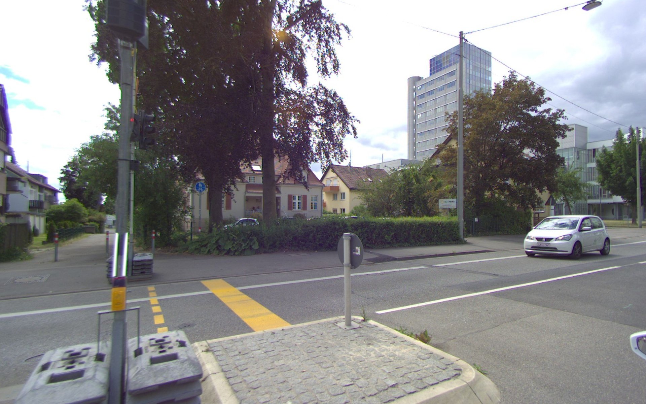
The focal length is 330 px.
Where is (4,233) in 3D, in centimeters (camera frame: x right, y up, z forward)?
(-1079, -93, 1112)

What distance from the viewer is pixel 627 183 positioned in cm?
3720

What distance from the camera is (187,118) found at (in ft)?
44.0

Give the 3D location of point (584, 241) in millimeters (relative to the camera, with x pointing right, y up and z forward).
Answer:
(9128, -1261, 11688)

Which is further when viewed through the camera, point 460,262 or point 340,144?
point 340,144

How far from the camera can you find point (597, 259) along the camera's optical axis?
10.1 meters

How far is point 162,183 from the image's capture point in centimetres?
1497

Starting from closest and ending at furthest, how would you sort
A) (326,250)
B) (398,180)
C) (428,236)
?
1. (326,250)
2. (428,236)
3. (398,180)

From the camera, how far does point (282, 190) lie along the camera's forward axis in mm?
38581

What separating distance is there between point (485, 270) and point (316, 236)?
6220 mm

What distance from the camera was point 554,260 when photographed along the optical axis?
10.1m

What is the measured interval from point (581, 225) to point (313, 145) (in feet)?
41.2

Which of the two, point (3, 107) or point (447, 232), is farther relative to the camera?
point (3, 107)

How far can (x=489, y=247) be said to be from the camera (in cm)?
1425

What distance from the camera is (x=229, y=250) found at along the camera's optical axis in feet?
40.0

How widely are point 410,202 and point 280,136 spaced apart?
19872 mm

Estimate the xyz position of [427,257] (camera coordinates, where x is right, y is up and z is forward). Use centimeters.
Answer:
(353, -175, 1151)

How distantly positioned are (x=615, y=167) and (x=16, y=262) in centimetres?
5270

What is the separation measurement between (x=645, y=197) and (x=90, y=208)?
79.5 m

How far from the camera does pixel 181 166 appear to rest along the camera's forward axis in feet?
44.3

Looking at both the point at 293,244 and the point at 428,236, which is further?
the point at 428,236

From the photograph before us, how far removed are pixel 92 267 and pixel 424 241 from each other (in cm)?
1240

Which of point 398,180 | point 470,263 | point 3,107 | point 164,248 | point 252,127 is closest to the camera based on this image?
point 470,263
